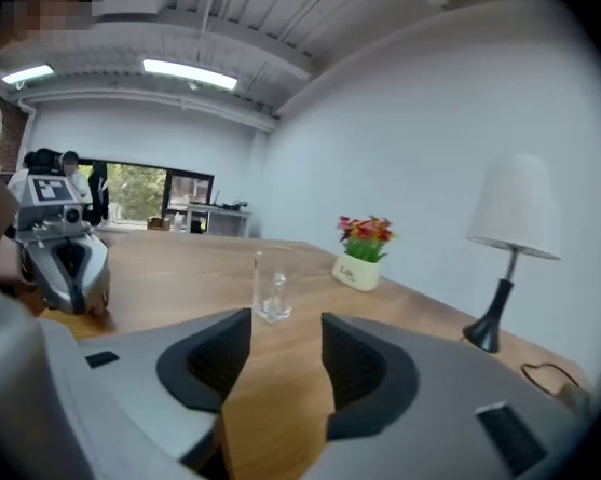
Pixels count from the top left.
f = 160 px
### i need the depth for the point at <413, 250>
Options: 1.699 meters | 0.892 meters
0.892 meters

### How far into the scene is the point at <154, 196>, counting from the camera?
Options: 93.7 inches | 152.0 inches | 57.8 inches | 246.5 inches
93.7 inches

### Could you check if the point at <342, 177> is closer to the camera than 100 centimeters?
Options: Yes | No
No

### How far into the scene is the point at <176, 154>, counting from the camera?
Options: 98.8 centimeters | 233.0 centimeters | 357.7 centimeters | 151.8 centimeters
233.0 centimeters

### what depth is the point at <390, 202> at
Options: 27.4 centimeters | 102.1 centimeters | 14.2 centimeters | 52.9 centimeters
102.1 centimeters

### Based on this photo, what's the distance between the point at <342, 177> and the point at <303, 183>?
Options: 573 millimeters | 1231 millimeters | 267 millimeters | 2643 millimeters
573 millimeters

